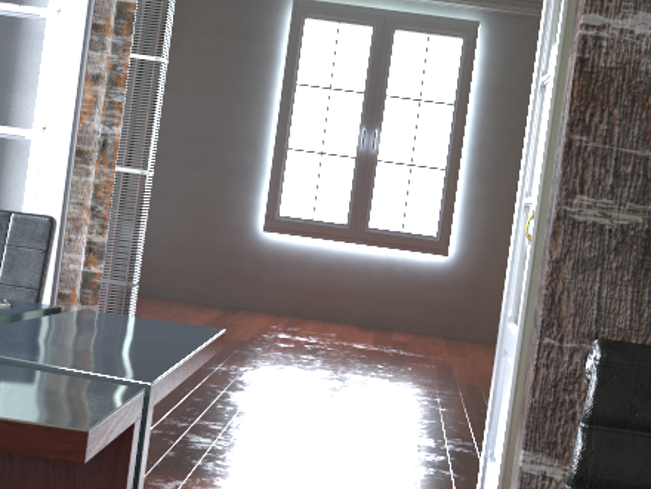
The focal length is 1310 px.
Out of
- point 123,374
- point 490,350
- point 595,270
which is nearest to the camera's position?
point 595,270

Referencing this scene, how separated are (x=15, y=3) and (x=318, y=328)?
19.2ft

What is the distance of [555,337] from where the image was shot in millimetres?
1357

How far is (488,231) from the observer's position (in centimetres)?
1109

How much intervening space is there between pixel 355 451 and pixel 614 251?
4.46 meters

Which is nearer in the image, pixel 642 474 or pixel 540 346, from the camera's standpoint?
pixel 642 474

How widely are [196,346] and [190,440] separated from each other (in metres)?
2.10

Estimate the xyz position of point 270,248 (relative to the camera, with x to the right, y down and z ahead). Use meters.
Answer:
(-0.47, 0.03, 11.20)

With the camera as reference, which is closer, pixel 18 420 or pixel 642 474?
pixel 642 474

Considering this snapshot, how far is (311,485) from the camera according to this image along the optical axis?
4.96 m

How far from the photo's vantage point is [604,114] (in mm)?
1346

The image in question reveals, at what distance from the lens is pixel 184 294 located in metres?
11.3

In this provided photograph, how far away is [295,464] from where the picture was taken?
5.29 m

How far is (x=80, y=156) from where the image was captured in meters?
4.63

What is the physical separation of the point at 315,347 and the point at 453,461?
3.52 meters

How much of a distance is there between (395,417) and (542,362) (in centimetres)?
544

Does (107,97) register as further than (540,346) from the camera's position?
Yes

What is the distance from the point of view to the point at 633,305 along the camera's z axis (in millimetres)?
1351

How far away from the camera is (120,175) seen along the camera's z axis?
4.59 meters

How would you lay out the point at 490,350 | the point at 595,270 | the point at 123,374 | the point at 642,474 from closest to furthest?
the point at 642,474
the point at 595,270
the point at 123,374
the point at 490,350

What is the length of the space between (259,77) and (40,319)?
25.4ft

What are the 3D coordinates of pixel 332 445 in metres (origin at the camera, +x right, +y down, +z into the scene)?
(0.03, 0.88, 5.78)

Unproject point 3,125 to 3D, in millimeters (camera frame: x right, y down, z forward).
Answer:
(-1227, -455, 5012)
